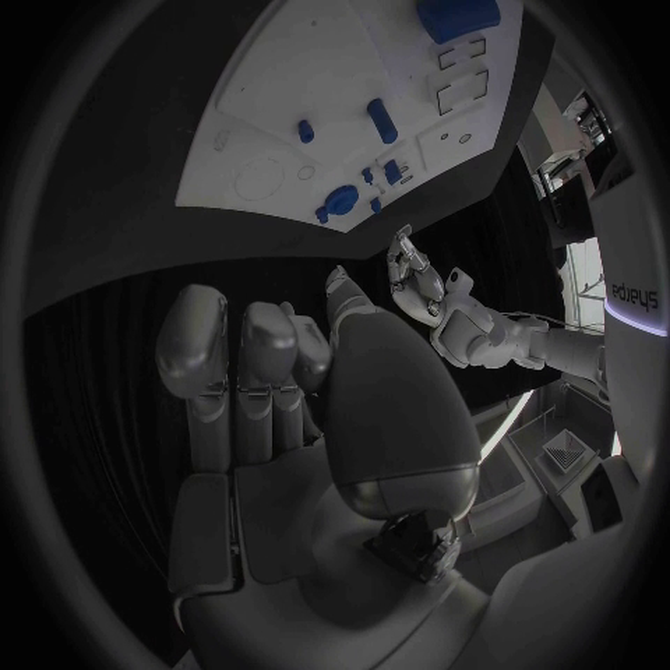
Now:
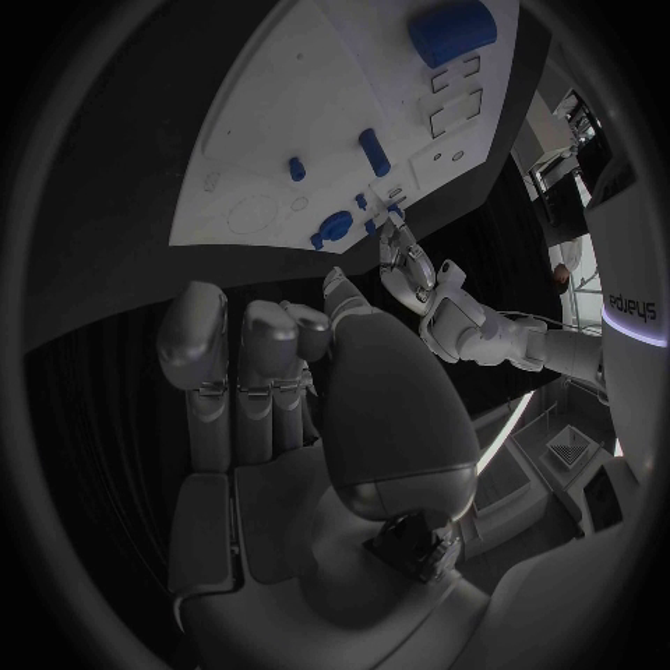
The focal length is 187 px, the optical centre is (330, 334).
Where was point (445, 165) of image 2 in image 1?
[452, 147]
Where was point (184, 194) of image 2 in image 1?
[194, 151]
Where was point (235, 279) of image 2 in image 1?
[238, 251]
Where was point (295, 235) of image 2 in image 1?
[300, 206]
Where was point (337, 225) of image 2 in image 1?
[342, 199]
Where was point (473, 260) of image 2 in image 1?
[479, 256]
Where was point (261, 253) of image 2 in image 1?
[266, 223]
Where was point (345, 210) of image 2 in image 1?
[351, 184]
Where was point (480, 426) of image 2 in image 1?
[478, 422]
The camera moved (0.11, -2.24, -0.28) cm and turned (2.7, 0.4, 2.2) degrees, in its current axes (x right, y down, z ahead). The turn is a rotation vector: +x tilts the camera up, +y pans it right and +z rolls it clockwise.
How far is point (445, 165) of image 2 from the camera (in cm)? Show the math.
In image 1: (452, 147)
Lens distortion: too large to triangulate
Depth by eye ≈ 22.7 cm
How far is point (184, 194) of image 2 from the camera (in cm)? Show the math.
In image 1: (194, 151)
Lens distortion: too large to triangulate
Depth by eye ≈ 11.8 cm
